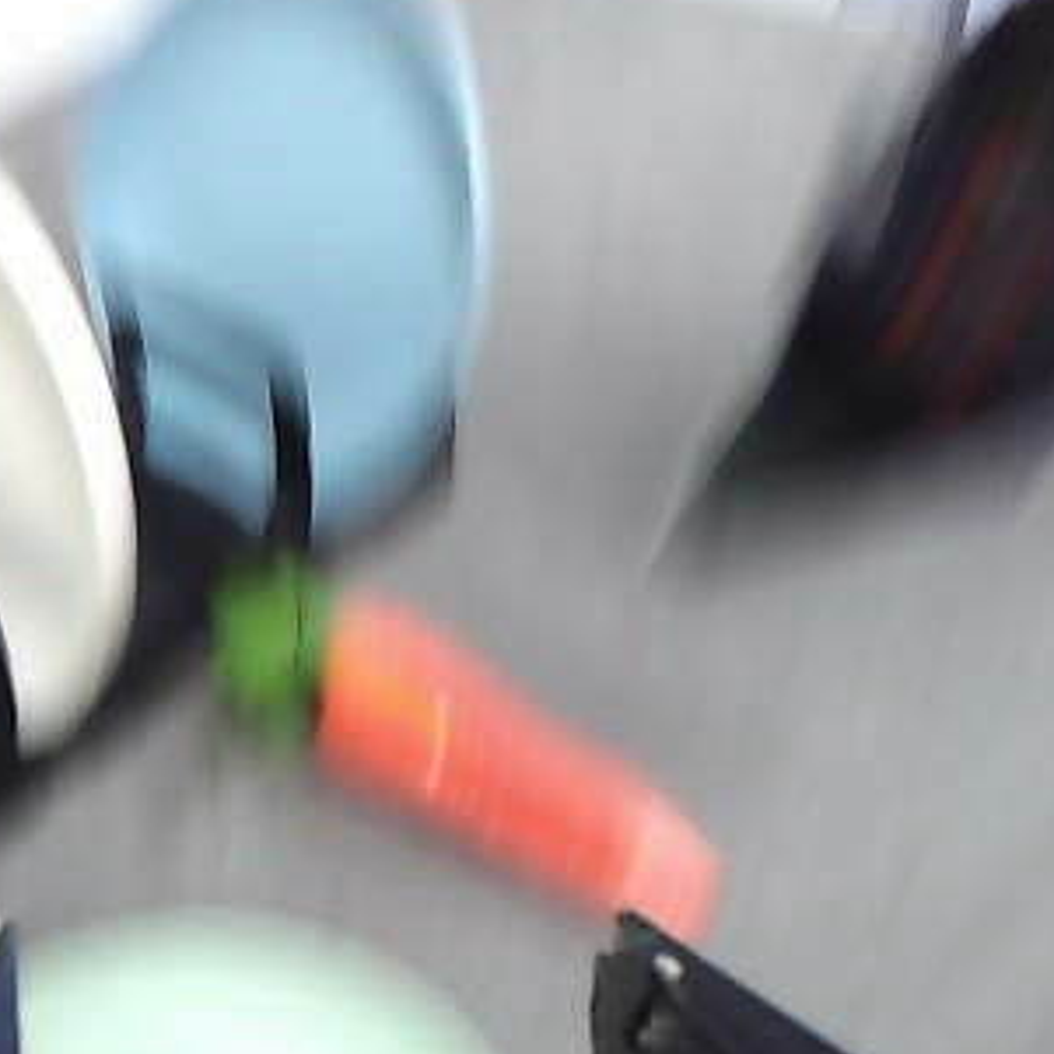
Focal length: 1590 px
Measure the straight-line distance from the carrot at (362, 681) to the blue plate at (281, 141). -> Looks like 22.9 centimetres.
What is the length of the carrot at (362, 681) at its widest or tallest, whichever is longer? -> Probably 19.5 centimetres.
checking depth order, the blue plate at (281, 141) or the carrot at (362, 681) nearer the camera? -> Pretty sure it's the carrot.
